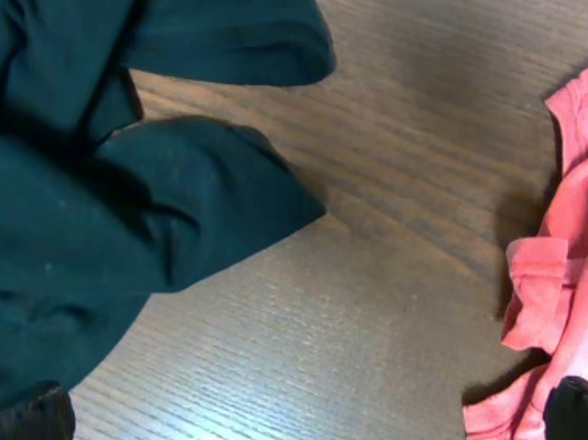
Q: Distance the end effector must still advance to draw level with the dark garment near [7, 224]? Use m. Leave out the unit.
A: 0.147
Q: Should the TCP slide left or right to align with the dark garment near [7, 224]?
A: left
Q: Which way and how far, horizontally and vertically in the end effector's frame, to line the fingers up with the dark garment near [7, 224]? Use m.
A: 0.146 to the left, then 0.033 down
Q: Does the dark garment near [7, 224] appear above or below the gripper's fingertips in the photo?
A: above
